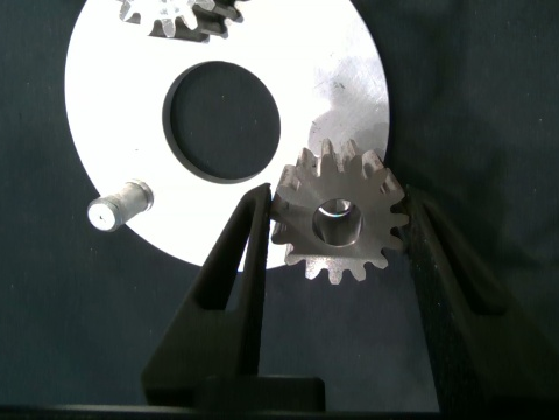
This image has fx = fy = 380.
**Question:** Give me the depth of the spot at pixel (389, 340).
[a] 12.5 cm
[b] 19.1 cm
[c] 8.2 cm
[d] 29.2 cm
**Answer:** [b]

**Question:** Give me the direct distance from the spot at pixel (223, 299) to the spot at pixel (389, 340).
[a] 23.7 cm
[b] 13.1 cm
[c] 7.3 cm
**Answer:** [b]

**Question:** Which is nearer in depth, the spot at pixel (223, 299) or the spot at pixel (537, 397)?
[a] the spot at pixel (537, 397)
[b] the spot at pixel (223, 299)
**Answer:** [a]

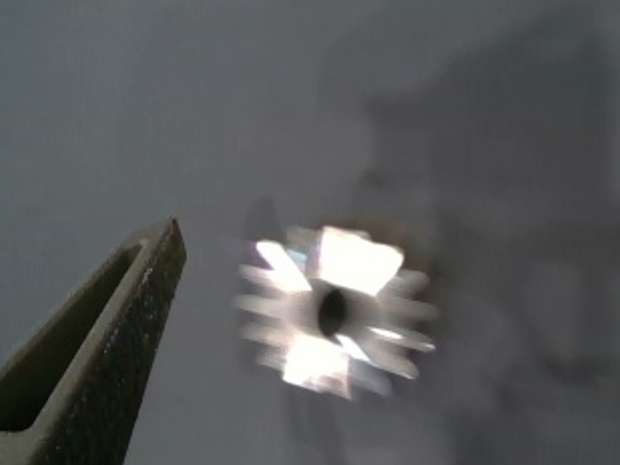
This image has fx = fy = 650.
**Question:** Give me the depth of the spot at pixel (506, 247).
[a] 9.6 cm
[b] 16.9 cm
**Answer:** [b]

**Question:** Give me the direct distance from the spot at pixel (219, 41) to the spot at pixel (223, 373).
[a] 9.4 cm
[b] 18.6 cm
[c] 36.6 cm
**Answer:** [a]

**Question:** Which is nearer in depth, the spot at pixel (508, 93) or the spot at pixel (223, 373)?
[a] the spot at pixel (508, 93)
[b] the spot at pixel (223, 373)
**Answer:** [a]

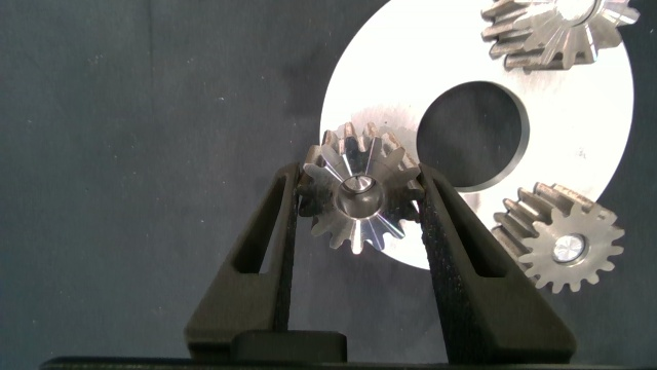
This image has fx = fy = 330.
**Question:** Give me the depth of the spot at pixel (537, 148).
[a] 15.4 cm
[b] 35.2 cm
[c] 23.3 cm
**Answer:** [a]

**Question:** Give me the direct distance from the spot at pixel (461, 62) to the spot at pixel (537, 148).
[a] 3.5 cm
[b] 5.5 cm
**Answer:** [b]

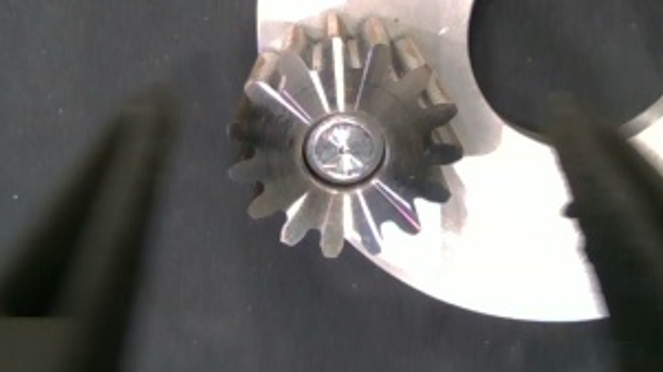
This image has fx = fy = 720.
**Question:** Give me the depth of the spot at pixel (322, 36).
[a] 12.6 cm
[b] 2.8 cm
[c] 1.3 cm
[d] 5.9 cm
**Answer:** [a]

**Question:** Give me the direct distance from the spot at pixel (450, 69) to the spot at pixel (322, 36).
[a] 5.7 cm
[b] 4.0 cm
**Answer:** [b]

